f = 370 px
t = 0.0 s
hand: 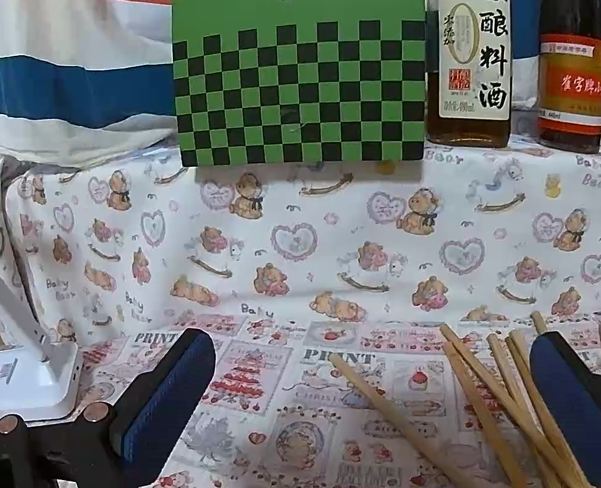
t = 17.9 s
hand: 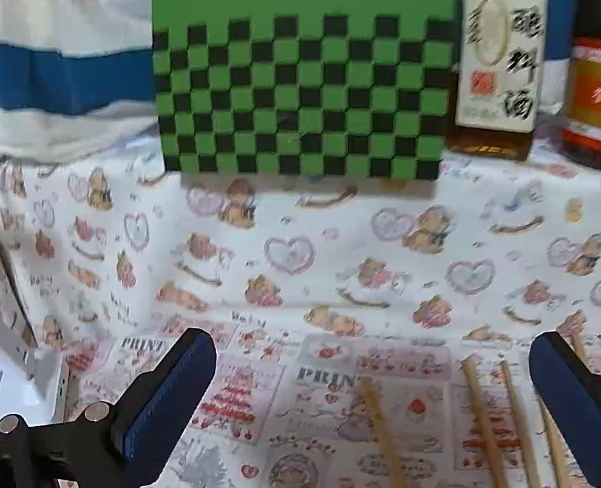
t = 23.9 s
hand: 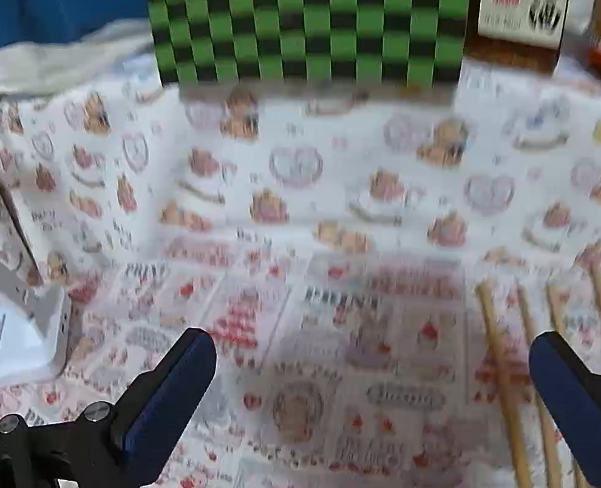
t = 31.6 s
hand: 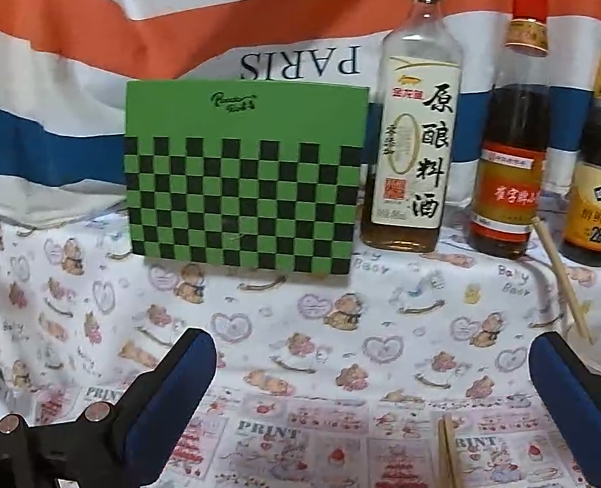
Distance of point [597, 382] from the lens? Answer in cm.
The camera is separated from point [597, 382] by 6.5 cm.
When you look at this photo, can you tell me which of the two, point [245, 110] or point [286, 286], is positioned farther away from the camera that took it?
For point [245, 110] versus point [286, 286], the deeper object is point [286, 286].
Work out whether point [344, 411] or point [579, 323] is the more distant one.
Between point [344, 411] and point [579, 323], the object deeper in the scene is point [344, 411].
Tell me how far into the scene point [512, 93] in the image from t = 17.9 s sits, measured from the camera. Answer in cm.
The depth of point [512, 93] in the image from t = 17.9 s is 20.7 cm.
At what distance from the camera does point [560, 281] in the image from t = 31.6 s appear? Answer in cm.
By my estimate, point [560, 281] in the image from t = 31.6 s is 24.7 cm from the camera.
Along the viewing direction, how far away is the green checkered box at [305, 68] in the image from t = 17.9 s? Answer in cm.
The distance between the lens and the green checkered box at [305, 68] in the image from t = 17.9 s is 18.2 cm.
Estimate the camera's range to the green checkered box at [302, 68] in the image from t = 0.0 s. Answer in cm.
From where the picture was taken, the green checkered box at [302, 68] in the image from t = 0.0 s is about 21.9 cm away.
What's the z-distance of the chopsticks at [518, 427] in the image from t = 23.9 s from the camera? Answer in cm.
In camera coordinates, the chopsticks at [518, 427] in the image from t = 23.9 s has a depth of 16.4 cm.
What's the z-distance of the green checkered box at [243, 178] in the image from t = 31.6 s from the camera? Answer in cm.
The green checkered box at [243, 178] in the image from t = 31.6 s is at a depth of 24.7 cm.
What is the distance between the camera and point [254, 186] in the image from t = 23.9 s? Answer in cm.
Seen from the camera, point [254, 186] in the image from t = 23.9 s lies at a depth of 26.4 cm.
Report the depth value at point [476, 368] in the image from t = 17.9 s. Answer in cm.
By my estimate, point [476, 368] in the image from t = 17.9 s is 25.1 cm from the camera.
